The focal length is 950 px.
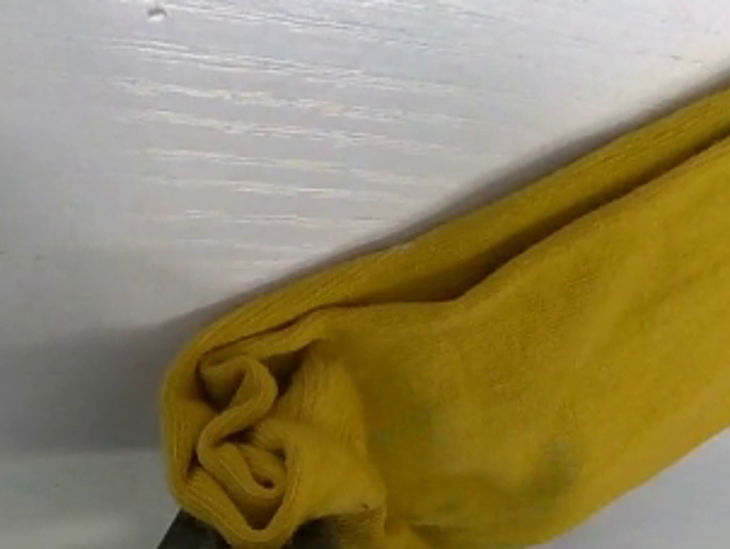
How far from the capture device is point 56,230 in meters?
0.113

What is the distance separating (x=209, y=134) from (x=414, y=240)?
3.6 centimetres

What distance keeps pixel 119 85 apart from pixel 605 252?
0.252ft

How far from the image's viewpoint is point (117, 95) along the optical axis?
0.105 meters

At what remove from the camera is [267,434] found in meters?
0.127

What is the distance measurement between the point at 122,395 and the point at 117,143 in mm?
43

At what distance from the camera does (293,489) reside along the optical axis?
0.396ft

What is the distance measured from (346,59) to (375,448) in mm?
67

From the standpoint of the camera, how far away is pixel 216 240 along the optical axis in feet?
0.407

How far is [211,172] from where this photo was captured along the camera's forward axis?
11.7cm

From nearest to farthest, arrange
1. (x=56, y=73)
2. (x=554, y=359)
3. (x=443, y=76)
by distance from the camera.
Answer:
1. (x=56, y=73)
2. (x=443, y=76)
3. (x=554, y=359)

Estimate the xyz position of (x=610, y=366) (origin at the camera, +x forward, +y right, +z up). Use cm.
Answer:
(16.4, 4.2, -1.6)

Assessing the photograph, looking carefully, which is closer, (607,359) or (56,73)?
(56,73)

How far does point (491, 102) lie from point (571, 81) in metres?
0.012

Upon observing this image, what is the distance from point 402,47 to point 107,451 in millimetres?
74

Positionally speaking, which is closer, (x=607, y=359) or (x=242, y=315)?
(x=242, y=315)

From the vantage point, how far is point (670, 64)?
0.443 feet

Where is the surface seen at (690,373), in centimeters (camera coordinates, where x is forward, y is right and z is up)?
(17.6, 5.9, -1.8)

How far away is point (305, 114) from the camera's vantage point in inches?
4.61

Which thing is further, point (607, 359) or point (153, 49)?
point (607, 359)

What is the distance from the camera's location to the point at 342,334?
13.6 centimetres

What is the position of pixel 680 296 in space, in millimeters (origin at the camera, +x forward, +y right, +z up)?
(161, 52, -4)

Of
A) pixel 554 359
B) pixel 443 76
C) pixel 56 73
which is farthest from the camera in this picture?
pixel 554 359
